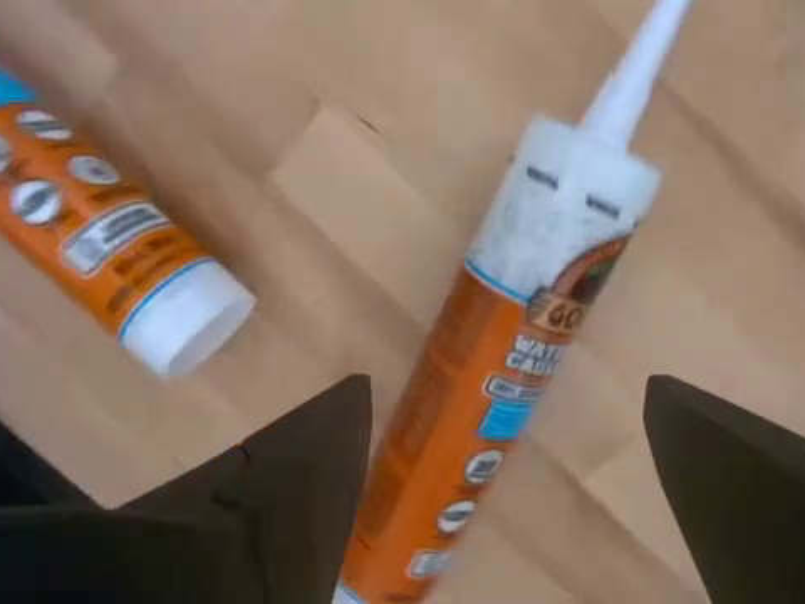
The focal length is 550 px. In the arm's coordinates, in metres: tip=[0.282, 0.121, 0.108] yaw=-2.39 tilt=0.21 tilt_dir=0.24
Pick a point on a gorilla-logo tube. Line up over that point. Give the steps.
Gorilla-logo tube: pixel (515, 359)
Spot straight below the gripper: (533, 306)
Offset right in the picture ~ -0.006 m
Offset up in the picture ~ -0.019 m
Picture right, in the arm's axes = (cos(yaw), sin(yaw)) = (cos(-2.39), sin(-2.39)) = (-0.731, -0.683)
Picture up, in the arm's axes = (-sin(yaw), cos(yaw)) = (0.683, -0.731)
Move = offset right * picture right + offset up * picture up = -0.006 * (-0.731, -0.683) + (-0.019) * (0.683, -0.731) = (-0.009, 0.018) m
New position = tip + move = (0.282, 0.121) + (-0.009, 0.018) = (0.273, 0.139) m
Distance to move = sqrt((-0.009)**2 + 0.018**2) = 0.02012 m
Lined up already (within 0.02 m)? 0.02012 >= 0.02, so no
